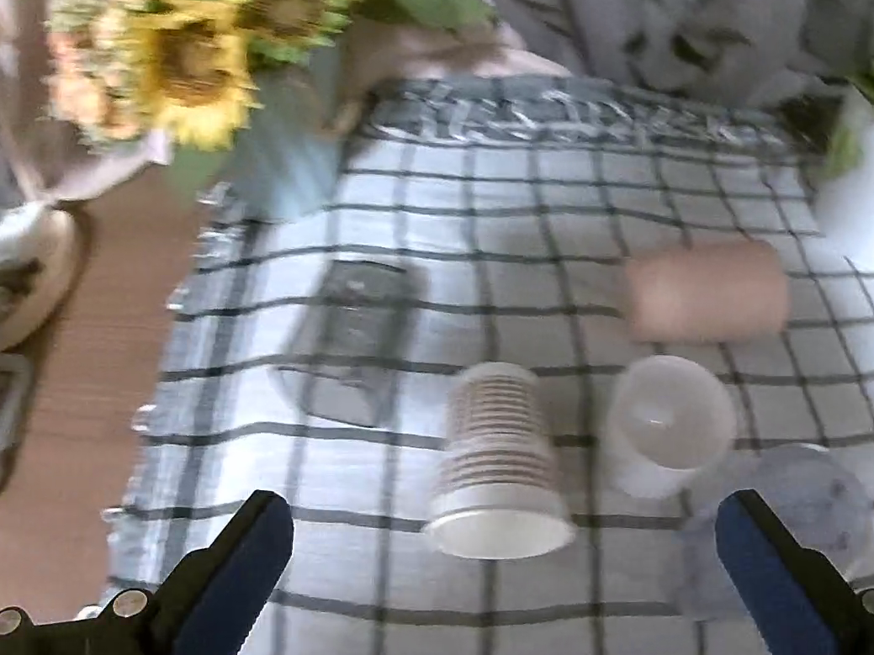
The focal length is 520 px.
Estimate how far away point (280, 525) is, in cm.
9.9
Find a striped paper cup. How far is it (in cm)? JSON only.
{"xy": [498, 459], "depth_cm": 24.7}
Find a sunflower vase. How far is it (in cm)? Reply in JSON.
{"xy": [232, 54], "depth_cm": 21.5}
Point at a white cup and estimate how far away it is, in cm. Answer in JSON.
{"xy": [664, 425], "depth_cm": 26.0}
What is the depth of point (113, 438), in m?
0.309
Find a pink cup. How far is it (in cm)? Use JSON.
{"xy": [707, 293], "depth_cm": 32.3}
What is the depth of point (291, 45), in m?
0.235
